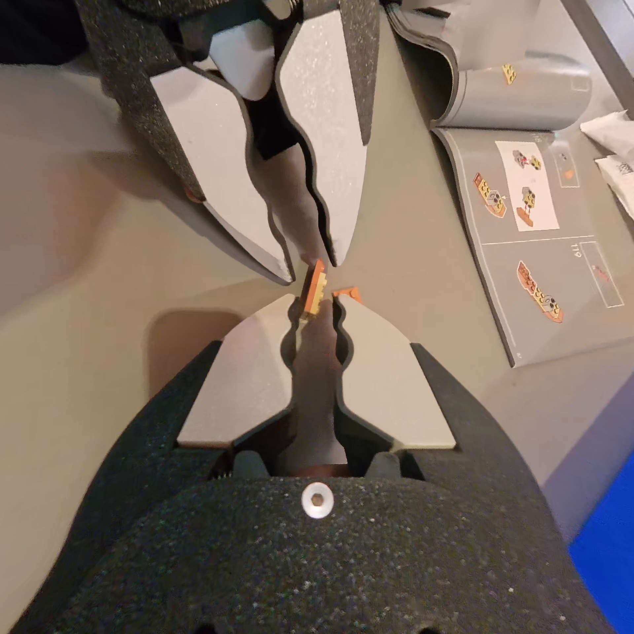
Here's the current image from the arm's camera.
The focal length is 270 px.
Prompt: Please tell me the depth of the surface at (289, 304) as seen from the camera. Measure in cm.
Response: 11.5 cm

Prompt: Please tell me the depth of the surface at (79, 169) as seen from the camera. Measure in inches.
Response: 5.8 in

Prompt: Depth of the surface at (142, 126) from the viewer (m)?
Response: 0.097 m

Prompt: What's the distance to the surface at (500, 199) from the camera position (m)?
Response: 0.202 m

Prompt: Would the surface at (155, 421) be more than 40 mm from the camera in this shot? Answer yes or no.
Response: yes

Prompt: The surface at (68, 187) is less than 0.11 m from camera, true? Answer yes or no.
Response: no

